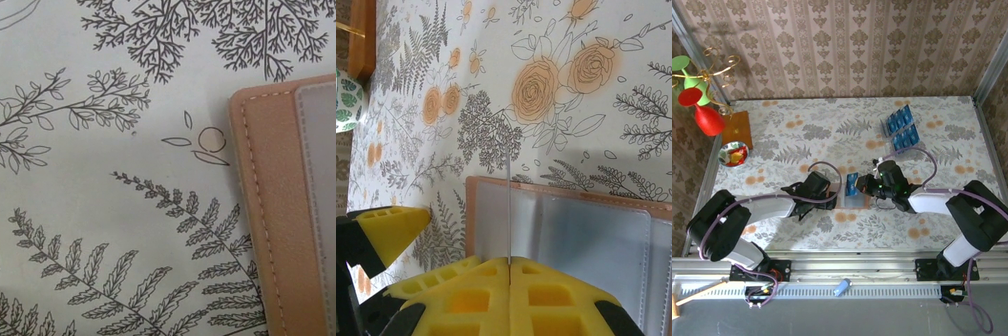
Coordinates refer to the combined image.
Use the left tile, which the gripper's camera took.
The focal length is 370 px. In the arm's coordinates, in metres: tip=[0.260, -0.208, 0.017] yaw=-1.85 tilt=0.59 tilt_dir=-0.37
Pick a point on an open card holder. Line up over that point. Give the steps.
Open card holder: at (275, 233)
Where the gripper would land: (174, 308)
Gap right in the image ≈ 0.026 m
Gap up in the image ≈ 0.019 m
Image right, in the arm's axes = (cos(yaw), sin(yaw)) = (cos(-1.85), sin(-1.85)) = (-0.276, -0.961)
Image up, in the arm's axes = (-sin(yaw), cos(yaw)) = (0.961, -0.276)
Move = gap right * image right + gap up * image up = 0.026 * (-0.276, -0.961) + 0.019 * (0.961, -0.276) = (0.011, -0.030) m
Target = tip + move = (0.260, -0.208) + (0.011, -0.030) = (0.271, -0.238) m
Length of the move = sqrt(0.011^2 + (-0.030)^2) = 0.032 m
Lined up to begin with (within 0.02 m)? 0.032 >= 0.02, so no
